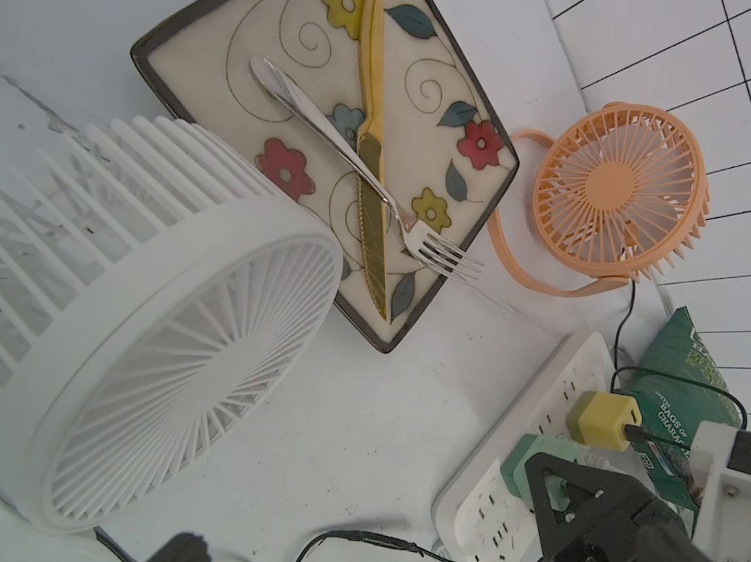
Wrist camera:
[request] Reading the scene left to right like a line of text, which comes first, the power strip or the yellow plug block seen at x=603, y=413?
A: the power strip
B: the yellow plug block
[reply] A
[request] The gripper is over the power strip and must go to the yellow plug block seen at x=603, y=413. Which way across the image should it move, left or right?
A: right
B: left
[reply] A
